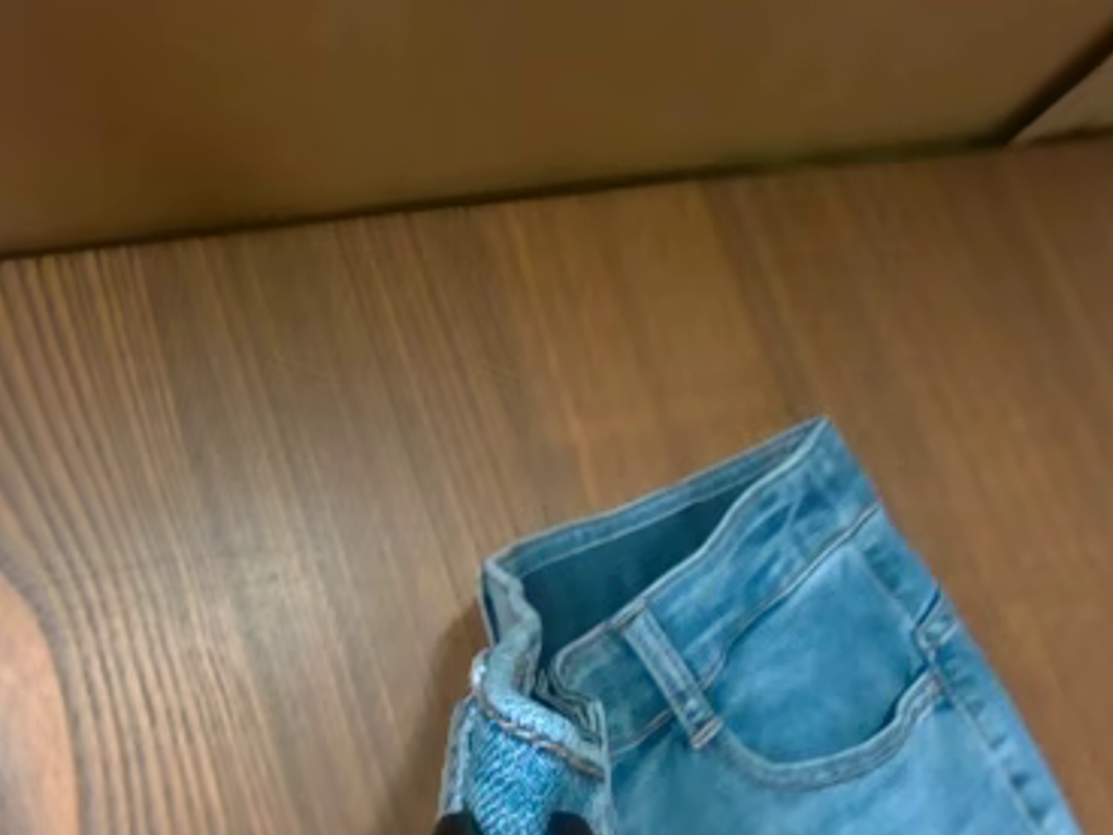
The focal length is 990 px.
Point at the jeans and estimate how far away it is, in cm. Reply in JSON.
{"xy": [739, 697], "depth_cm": 35.0}
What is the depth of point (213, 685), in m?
0.31
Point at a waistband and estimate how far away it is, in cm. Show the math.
Pixel: (799, 485)
Opposite edges: (645, 496), (716, 666)
Span in the image = √((716 − 645)² + (666 − 496)²) = 184 px
Physical span ≈ 6.6 cm
Distance from the camera = focal length × physical span / span in the image = 990 × 6.6 / 184 = 35.5 cm
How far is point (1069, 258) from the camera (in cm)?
45.8
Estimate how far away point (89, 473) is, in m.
0.31
